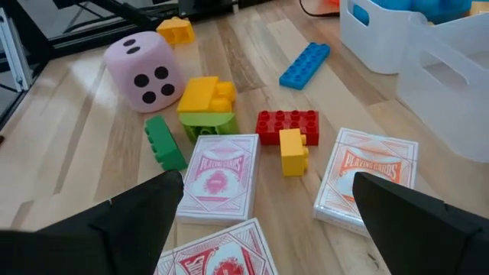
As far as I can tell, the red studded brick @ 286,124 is 25.7 cm from the camera.
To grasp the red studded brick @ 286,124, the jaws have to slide right.
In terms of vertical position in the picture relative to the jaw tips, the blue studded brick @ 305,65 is further up.
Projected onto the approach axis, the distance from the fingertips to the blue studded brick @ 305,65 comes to 25.1 cm.
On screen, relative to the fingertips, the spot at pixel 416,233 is lower.
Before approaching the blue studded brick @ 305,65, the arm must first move 7.0 cm to the right and 3.0 cm up.
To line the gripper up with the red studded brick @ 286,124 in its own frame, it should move 3.2 cm to the right and 2.2 cm down.
